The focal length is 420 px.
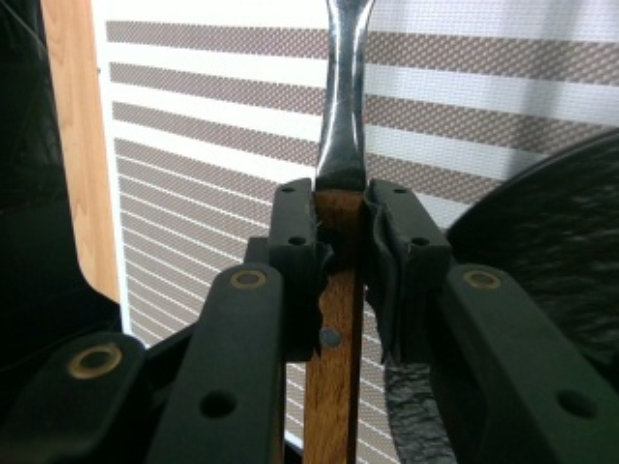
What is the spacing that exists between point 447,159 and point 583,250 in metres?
0.054

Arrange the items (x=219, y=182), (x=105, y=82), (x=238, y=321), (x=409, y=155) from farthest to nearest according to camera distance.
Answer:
(x=105, y=82) → (x=219, y=182) → (x=409, y=155) → (x=238, y=321)

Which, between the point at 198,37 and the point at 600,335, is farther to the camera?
the point at 198,37

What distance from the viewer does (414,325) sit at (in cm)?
8.3

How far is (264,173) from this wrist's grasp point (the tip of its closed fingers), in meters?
0.107

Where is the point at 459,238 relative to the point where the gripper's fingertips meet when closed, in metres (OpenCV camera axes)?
(0.039, 0.000, 0.026)

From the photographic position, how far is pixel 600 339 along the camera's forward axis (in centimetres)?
13.1

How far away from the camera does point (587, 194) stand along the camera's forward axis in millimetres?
117

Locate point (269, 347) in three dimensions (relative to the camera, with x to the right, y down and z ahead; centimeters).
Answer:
(-0.6, 1.7, 6.0)

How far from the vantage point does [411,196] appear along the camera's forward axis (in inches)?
4.06

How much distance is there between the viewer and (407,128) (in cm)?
16.1

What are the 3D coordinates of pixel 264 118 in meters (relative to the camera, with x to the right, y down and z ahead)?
(-0.022, -0.054, 0.199)

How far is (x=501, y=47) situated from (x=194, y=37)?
14.7cm

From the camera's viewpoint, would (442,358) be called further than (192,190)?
No

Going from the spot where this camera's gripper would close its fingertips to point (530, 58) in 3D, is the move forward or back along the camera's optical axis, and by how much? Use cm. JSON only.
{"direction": "forward", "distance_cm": 2.0}

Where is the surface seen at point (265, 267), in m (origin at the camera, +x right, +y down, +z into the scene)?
(-0.008, 0.007, 0.080)

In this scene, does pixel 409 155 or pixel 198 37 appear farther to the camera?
pixel 198 37

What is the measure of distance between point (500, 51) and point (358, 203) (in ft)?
0.264

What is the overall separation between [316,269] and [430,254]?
2.2 cm

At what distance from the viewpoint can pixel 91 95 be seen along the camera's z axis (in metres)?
0.308

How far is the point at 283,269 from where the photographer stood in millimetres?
82

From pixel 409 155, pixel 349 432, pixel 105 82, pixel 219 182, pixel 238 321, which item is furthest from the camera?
pixel 105 82

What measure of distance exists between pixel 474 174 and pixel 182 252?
182 mm

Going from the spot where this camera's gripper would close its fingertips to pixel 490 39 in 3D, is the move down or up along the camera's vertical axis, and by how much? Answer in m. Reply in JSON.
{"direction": "up", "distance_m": 0.065}

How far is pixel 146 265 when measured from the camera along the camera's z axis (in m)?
0.292

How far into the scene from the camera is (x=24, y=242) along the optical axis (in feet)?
4.466

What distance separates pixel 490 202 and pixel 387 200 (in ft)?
0.156
